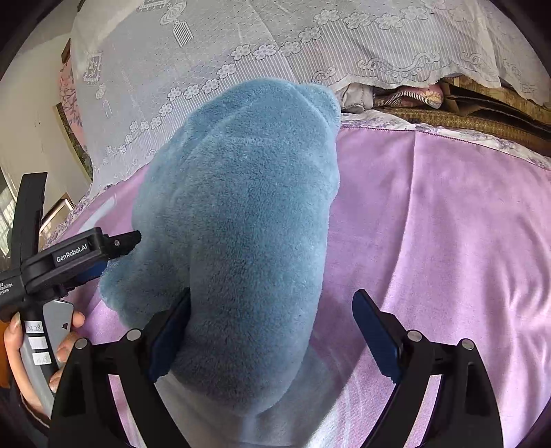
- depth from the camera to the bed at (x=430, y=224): 14.5 cm
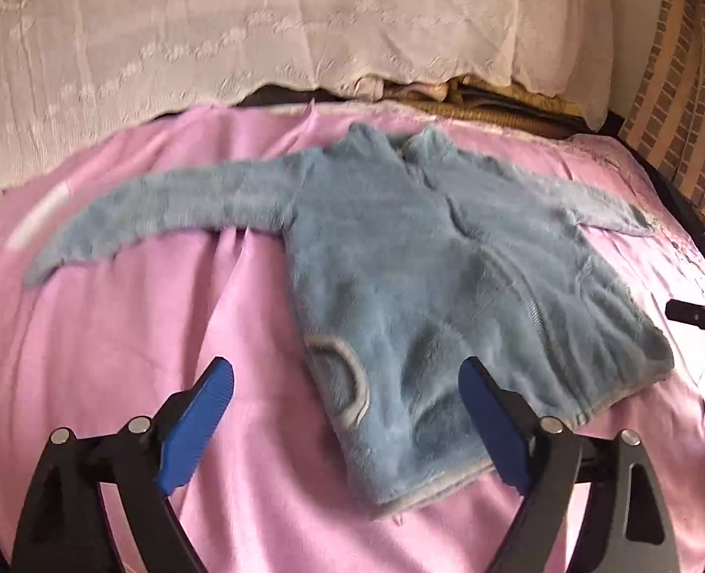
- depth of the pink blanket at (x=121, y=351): 17.1 cm
